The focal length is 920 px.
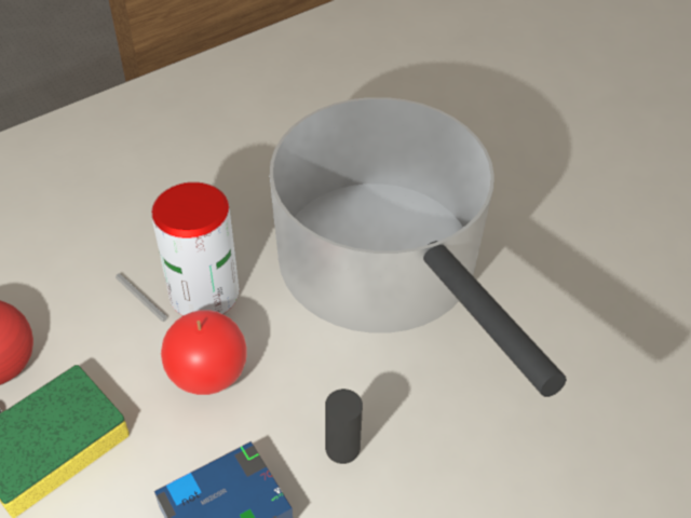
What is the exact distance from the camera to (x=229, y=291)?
83.6 cm

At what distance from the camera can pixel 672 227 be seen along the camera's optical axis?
0.934m

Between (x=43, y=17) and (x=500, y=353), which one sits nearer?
(x=500, y=353)

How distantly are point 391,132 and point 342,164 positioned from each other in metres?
0.062

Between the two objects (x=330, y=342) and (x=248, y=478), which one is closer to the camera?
(x=248, y=478)

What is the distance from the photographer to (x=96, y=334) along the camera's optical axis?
2.746 feet

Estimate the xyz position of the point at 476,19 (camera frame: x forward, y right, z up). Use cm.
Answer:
(116.3, 16.6, 30.3)

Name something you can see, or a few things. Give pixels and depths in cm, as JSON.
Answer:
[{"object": "sponge", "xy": [44, 439], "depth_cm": 73.1}, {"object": "pot", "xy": [391, 203], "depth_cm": 94.5}, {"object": "cylinder", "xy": [342, 425], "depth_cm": 70.8}]

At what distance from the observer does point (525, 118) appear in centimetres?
104.1

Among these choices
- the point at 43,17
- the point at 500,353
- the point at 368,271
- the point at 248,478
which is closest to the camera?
the point at 248,478

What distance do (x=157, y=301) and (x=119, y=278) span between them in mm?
45

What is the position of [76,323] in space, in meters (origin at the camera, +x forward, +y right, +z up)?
(0.845, -0.250, -0.060)

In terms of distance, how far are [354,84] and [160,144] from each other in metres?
0.239

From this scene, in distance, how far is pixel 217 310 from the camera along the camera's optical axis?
0.840 m

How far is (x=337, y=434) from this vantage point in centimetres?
72.0

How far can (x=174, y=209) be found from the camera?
0.773m

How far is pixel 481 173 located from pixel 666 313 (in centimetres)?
21.9

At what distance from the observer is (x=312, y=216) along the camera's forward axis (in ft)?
3.057
